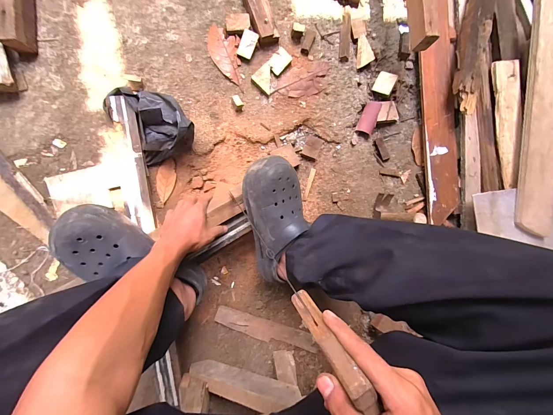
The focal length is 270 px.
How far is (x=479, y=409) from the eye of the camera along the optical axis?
0.832 ft

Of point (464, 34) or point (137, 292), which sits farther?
point (464, 34)

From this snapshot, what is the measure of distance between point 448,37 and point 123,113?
2.770ft

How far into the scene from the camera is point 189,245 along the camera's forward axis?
1.465ft

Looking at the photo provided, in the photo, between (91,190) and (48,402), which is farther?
(91,190)

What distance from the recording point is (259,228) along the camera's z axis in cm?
52.3

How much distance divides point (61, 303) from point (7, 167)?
480 millimetres

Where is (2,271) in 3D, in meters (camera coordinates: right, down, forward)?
(-0.603, 0.141, 0.597)

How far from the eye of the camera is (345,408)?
0.701ft

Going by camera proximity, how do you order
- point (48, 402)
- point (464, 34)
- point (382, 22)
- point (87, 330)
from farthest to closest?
point (382, 22) → point (464, 34) → point (87, 330) → point (48, 402)

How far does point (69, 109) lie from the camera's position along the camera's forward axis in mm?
617

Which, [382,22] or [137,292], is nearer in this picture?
[137,292]

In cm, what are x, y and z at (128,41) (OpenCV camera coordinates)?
(-34.7, -38.9, 63.6)

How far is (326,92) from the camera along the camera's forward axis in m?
0.72

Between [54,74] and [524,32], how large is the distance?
1.20 meters

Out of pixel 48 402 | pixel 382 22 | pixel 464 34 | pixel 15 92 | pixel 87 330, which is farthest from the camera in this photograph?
pixel 382 22

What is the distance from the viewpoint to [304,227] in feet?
1.70

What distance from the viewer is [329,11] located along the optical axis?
722 millimetres

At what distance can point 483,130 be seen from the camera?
2.363ft

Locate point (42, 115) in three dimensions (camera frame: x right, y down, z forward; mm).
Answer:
(-525, -206, 608)

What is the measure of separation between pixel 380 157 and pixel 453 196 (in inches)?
8.54

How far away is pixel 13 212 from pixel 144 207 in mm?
279

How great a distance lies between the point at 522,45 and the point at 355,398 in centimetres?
100.1
